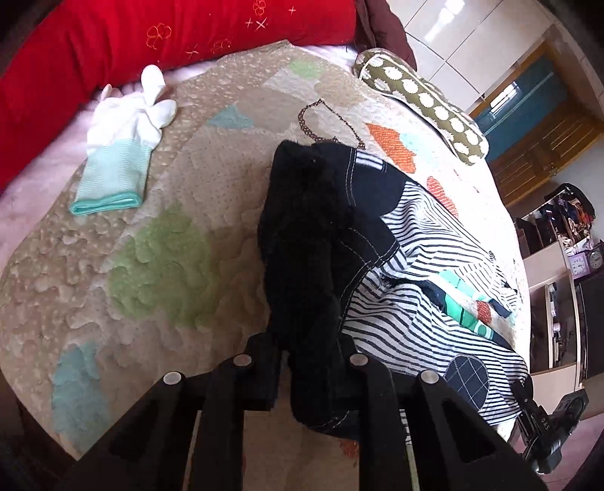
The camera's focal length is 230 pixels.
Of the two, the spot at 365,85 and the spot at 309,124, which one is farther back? spot at 365,85
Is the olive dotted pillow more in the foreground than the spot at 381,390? no
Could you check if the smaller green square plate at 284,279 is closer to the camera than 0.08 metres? smaller green square plate not visible
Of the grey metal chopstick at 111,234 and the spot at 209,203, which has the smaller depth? not in frame
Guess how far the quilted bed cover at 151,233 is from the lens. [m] 0.146
